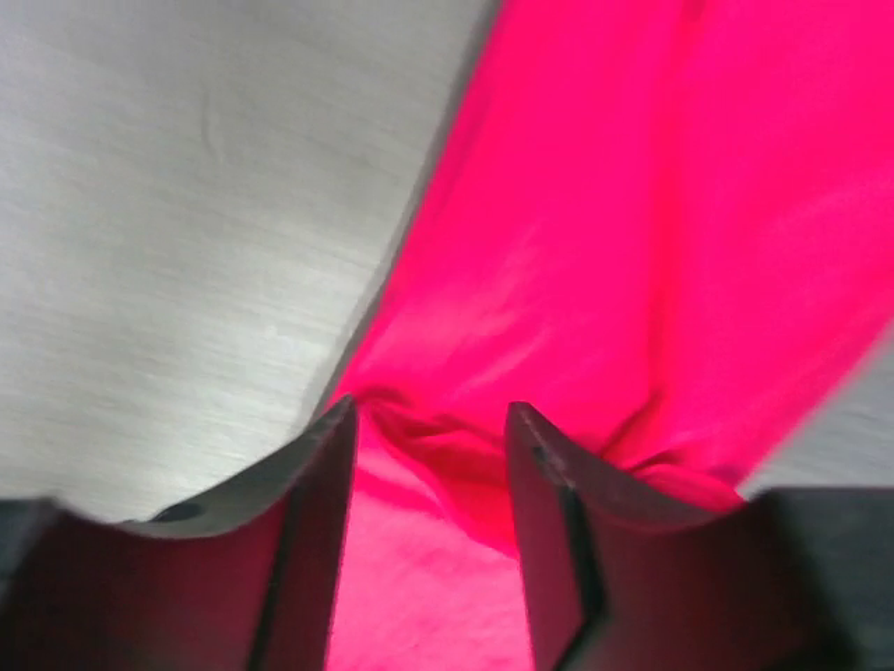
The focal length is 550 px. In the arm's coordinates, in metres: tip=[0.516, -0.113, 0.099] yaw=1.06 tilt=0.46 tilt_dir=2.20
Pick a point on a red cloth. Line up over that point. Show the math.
Red cloth: at (647, 255)
Going straight down, the gripper lands at: (399, 301)
Offset right in the image ≈ 0.102 m
Offset up in the image ≈ 0.014 m
Image right, in the arm's axes = (cos(yaw), sin(yaw)) = (cos(1.06), sin(1.06)) = (0.489, 0.872)
Image up, in the arm's axes = (-sin(yaw), cos(yaw)) = (-0.872, 0.489)
Move = offset right * image right + offset up * image up = 0.102 * (0.489, 0.872) + 0.014 * (-0.872, 0.489) = (0.038, 0.096) m
Target = tip + move = (0.516, -0.113) + (0.038, 0.096) = (0.554, -0.017) m
Distance to move = sqrt(0.038^2 + 0.096^2) = 0.103 m
Lined up before the move (within 0.02 m)? 0.103 >= 0.02, so no
